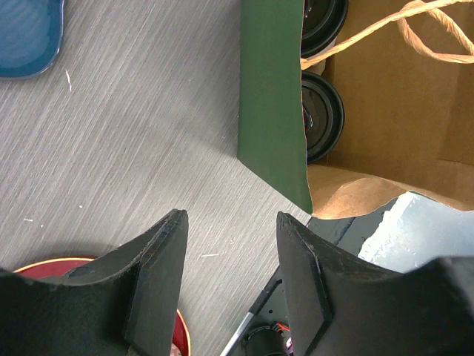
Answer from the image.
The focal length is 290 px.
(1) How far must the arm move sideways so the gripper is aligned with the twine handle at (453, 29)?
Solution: I'd say 122 millimeters to the right.
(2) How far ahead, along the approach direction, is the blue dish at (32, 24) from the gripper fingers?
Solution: 262 millimeters.
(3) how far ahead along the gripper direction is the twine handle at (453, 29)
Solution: Around 81 millimeters forward.
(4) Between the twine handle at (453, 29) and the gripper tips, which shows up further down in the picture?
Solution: The gripper tips are further down in the picture.
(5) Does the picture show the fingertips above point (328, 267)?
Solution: Yes.
